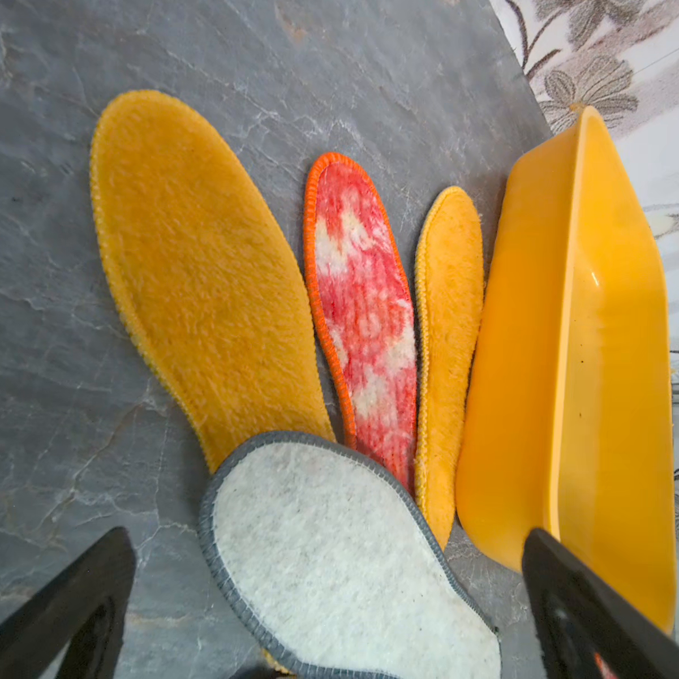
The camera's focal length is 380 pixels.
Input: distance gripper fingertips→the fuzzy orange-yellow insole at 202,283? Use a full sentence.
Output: The fuzzy orange-yellow insole at 202,283 is located 103mm from the end effector's fingertips.
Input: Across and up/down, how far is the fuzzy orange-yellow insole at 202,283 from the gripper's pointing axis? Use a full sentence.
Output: It's 51mm to the left and 37mm up in the gripper's frame.
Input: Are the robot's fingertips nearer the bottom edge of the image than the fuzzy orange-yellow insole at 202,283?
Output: Yes.
